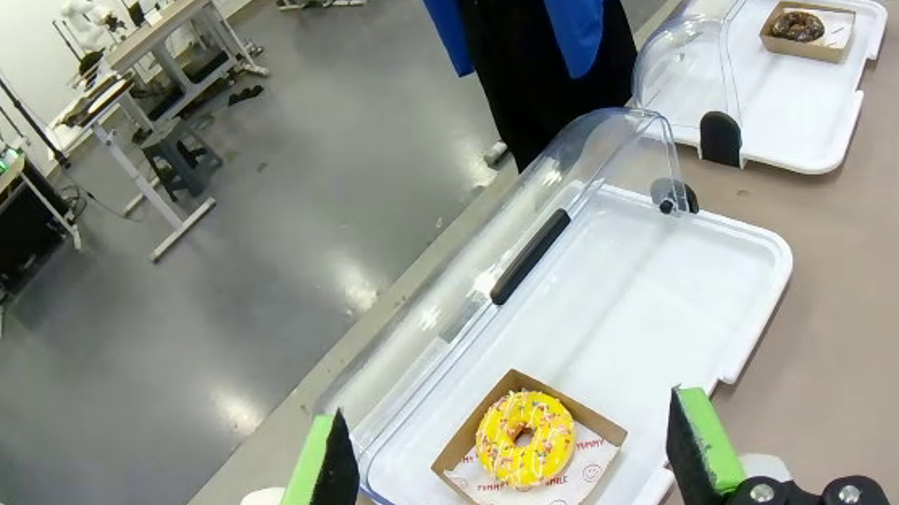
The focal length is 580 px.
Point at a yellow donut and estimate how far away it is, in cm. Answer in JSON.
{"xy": [528, 465], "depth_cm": 49.8}
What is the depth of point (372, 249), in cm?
231.2
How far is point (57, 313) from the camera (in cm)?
292.9
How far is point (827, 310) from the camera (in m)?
0.518
